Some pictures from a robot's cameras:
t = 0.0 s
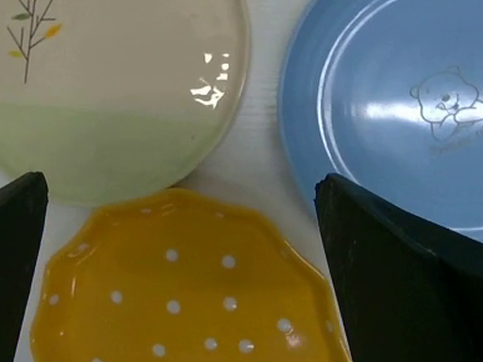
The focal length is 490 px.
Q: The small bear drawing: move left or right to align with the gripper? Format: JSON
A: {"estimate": "left"}
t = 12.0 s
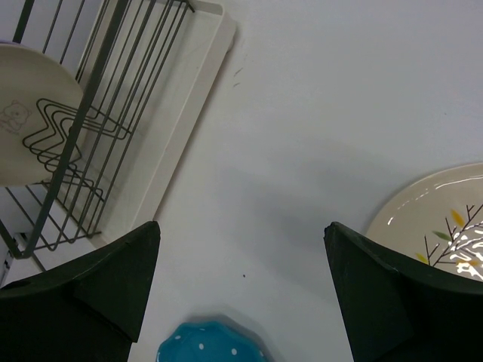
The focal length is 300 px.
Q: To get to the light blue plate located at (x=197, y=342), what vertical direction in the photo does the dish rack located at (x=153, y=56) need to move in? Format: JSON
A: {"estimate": "down"}
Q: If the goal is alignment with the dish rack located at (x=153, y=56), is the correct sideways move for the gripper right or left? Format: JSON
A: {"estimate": "left"}
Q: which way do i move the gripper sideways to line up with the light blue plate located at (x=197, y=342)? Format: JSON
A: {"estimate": "left"}
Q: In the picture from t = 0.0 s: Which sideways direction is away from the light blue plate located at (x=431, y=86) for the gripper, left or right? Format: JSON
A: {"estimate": "left"}
